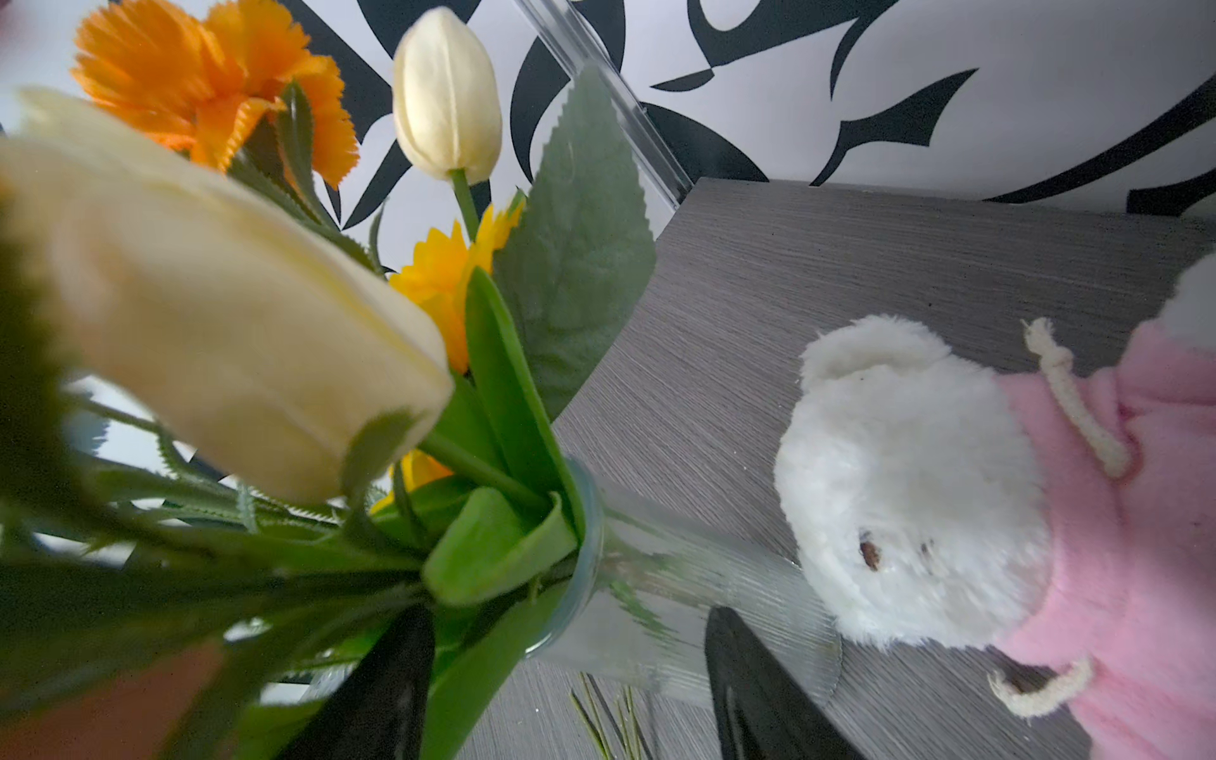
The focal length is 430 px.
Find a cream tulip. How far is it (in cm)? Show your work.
Pixel: (445, 88)
Edge pixels: (393, 105), (496, 89)
Size in pixels = sqrt((496 - 393)**2 + (105 - 89)**2) = 104 px
Actual size ~ 3.1 cm
Distance = focal length * actual size / size in pixels = 430 * 3.1 / 104 = 12.8 cm
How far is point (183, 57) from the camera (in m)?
0.116
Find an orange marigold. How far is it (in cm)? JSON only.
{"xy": [187, 77], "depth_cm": 11.8}
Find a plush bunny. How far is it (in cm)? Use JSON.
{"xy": [998, 508], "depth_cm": 14.2}
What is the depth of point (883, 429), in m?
0.175
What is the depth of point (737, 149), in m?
0.439
